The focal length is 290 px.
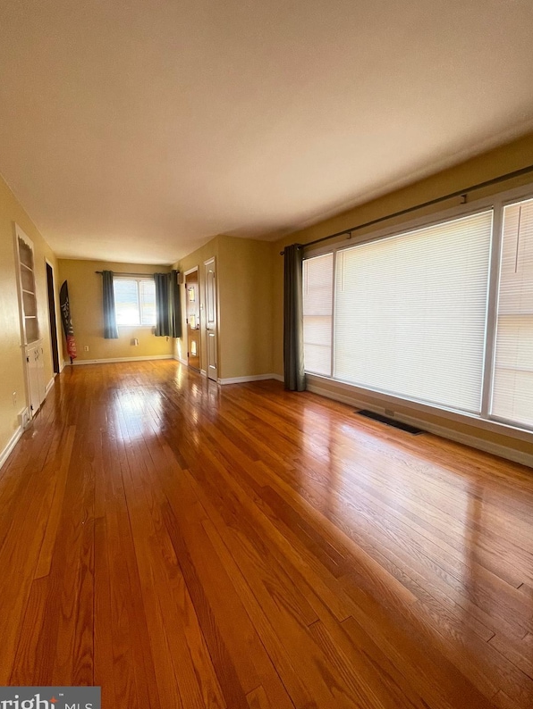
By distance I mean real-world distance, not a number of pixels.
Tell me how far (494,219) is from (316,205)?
1.89 m

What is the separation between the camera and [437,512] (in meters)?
1.80

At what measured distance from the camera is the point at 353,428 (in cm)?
312

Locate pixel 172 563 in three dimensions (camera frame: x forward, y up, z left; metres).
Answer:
(1.42, -0.99, 0.45)

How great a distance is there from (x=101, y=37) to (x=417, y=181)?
2.75 meters

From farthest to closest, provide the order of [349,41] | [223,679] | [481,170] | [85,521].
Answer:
[481,170], [85,521], [349,41], [223,679]

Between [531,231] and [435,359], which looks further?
[435,359]

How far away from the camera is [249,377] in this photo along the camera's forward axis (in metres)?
5.39

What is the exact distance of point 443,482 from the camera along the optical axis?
2.11 meters

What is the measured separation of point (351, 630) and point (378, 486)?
1060 millimetres

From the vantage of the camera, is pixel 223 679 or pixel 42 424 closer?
pixel 223 679

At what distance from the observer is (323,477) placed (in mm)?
2180

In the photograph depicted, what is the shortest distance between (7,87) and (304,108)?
1.73m

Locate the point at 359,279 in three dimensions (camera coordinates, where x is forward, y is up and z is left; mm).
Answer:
(3667, 949, -1165)

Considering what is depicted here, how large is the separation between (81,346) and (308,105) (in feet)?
24.0

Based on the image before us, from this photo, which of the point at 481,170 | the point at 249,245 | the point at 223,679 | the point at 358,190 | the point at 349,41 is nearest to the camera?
the point at 223,679

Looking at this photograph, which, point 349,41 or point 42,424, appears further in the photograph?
point 42,424

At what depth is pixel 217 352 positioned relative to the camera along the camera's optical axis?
17.0 feet

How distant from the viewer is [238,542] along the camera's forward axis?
155 centimetres

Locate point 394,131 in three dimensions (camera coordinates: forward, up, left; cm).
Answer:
(210, 162, -93)

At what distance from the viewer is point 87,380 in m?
5.46

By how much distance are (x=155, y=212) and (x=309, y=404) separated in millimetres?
3207

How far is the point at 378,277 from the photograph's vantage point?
341 centimetres
